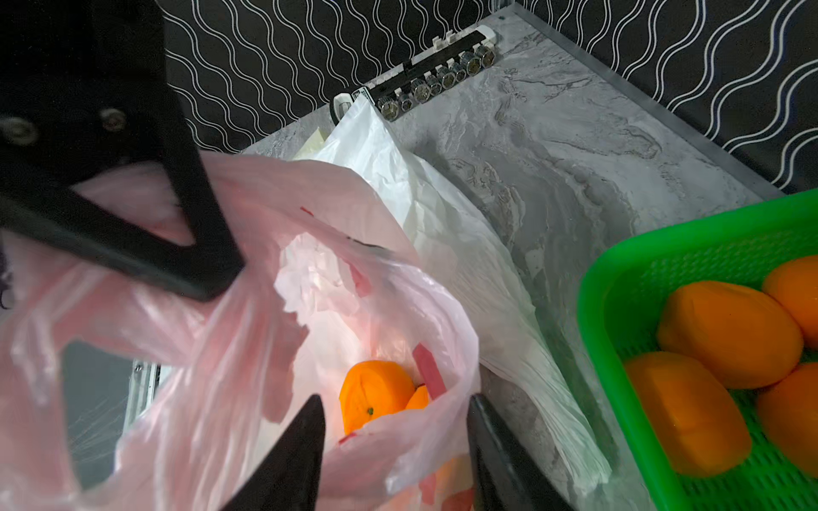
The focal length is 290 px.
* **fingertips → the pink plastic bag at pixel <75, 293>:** 95 mm.
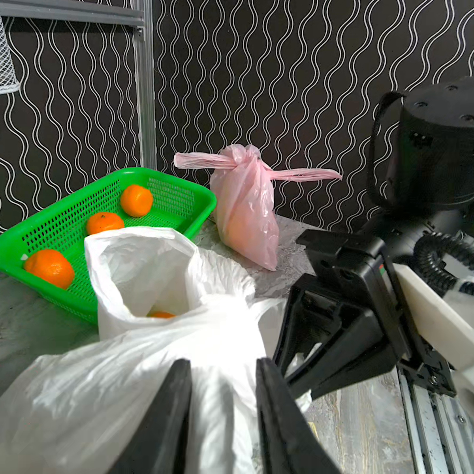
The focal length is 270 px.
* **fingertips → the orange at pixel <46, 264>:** 445 mm.
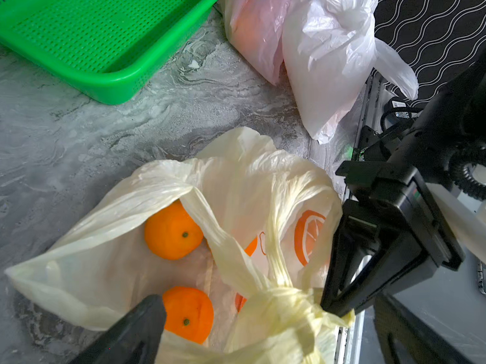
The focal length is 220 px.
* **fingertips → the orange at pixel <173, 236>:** 224 mm.
